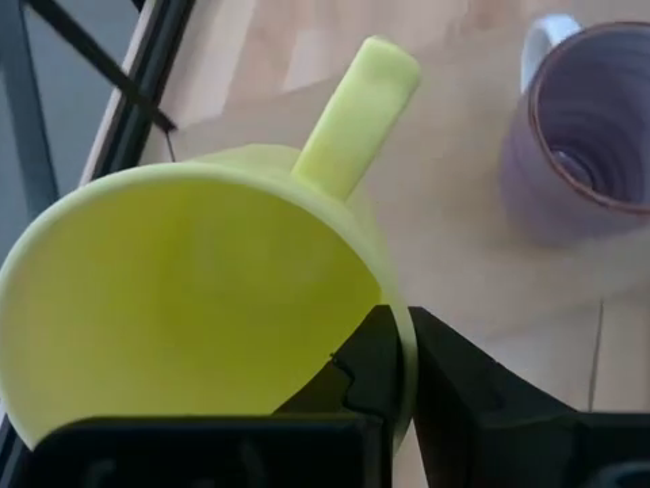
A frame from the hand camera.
Say the depth of point x=545, y=102. Measure in cm. Answer: 19.9
Camera-to-point x=54, y=218 range (cm)? Answer: 9.1
How far does point x=209, y=95 lie from the point of view of this shot (cm)? Answer: 35.9
Does point x=435, y=239 appear deeper in the image than point x=515, y=161? Write 1 for yes and 0 for no. Answer: 1
